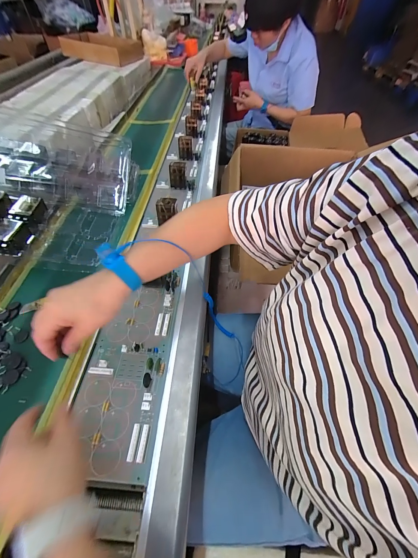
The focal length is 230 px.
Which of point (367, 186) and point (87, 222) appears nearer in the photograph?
point (367, 186)

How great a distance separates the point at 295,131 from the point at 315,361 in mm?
1154

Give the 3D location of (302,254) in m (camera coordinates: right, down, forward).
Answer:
(0.116, -0.031, 0.292)

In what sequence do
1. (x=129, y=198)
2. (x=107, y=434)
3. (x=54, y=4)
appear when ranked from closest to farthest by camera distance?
(x=107, y=434), (x=129, y=198), (x=54, y=4)

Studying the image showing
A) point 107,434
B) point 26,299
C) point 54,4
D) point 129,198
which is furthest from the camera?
point 54,4

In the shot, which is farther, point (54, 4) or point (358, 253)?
point (54, 4)

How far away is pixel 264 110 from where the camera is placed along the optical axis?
112.8cm

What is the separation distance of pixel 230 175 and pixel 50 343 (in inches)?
29.05

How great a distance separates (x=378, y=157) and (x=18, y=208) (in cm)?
58.3

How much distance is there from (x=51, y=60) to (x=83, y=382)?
221.1cm

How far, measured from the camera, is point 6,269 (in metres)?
0.425

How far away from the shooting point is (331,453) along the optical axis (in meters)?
0.184

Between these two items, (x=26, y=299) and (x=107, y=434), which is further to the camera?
(x=26, y=299)

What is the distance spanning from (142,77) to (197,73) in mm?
399

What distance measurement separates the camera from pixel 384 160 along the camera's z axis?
0.206 m

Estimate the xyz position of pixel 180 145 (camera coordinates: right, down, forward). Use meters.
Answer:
(-0.088, -0.410, 0.720)

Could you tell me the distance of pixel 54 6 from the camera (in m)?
1.780

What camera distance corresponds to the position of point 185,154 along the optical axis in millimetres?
733

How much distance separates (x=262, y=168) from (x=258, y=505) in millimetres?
869

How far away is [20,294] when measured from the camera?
1.490 feet

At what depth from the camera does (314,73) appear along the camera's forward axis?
3.311 ft

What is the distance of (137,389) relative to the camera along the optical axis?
340mm

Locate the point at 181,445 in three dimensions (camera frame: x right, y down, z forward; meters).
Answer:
(-0.035, 0.208, 0.293)
